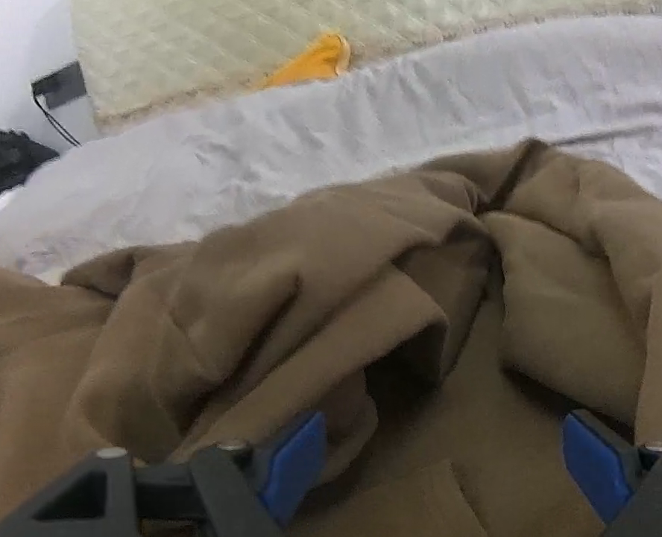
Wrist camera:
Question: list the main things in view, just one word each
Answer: Fabric, sheet, padding, cloth, gripper, cable

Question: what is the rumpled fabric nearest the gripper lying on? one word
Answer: Sheet

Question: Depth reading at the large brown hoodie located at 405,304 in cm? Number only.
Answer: 26.6

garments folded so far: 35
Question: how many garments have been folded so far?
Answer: 35 garments

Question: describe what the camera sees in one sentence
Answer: A crumpled brown garment or cloth lies on a white sheet in front of blue-tipped gripper fingers, with a quilted cream surface and a small orange-yellow item behind it.

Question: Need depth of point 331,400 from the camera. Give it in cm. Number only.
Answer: 25.0

